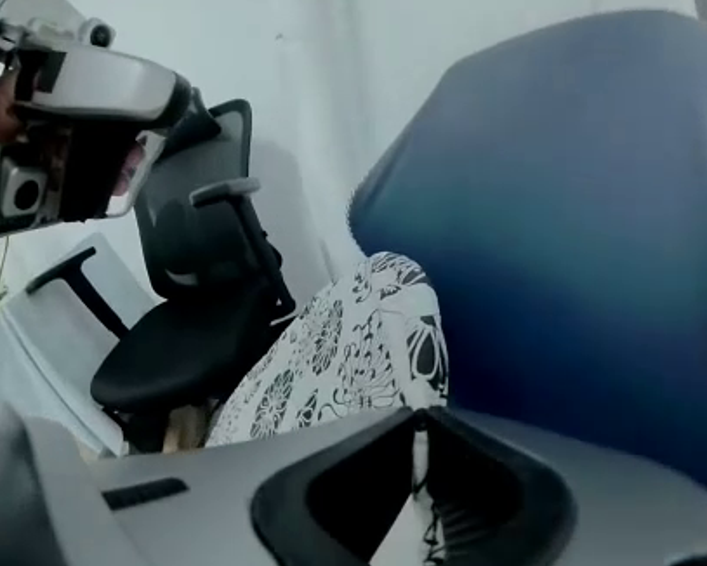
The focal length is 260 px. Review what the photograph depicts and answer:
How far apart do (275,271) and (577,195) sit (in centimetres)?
64.2

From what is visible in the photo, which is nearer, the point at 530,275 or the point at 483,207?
the point at 530,275

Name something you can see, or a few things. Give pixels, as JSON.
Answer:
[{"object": "cushion", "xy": [336, 346]}]

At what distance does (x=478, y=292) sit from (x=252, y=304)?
0.61 meters

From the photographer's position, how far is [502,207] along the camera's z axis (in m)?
0.15

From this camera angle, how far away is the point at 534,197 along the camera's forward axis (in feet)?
0.42

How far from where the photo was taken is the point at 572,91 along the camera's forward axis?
0.340 ft

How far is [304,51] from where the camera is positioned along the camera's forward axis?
49.8 centimetres

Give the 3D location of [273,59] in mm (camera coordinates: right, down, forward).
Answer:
(-350, -839, 847)

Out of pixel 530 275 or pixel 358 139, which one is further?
pixel 358 139

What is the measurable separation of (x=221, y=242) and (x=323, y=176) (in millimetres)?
426

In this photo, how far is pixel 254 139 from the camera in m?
0.96

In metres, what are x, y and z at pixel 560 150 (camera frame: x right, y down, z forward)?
(0.117, -0.081, 0.114)

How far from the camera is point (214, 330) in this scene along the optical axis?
2.145 ft

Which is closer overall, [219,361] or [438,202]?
[438,202]

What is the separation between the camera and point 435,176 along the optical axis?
0.23m

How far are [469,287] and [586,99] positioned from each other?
0.503ft

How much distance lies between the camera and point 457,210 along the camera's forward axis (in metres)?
0.20
